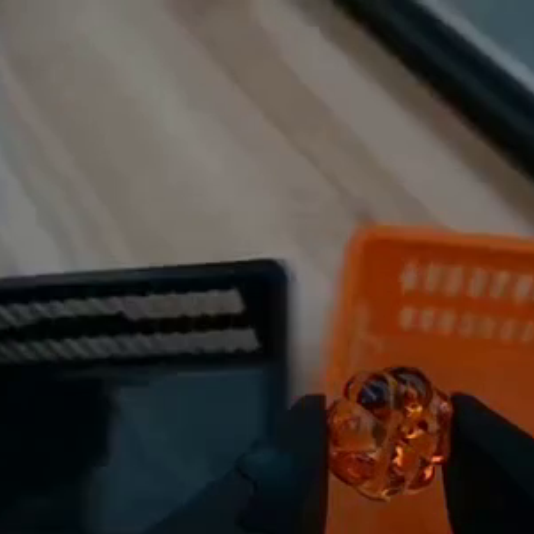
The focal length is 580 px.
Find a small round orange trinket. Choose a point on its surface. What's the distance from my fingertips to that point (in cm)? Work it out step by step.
Where the fingertips would meet: at (381, 421), depth ≈ 10.9 cm
Small round orange trinket: at (392, 433), depth ≈ 9.3 cm
Forward = object depth − fingertip depth = 9.3 − 10.9 = -1.6 cm
Right of the fingertips ≈ 0.0 cm
Down from the fingertips ≈ -0.1 cm
Total distance = √(forward² + right² + down²) = √((-1.6)² + 0.0² + (-0.1)²) = 1.6 cm
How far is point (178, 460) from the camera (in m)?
0.209
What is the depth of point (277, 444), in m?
0.082
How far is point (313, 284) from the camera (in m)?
0.235
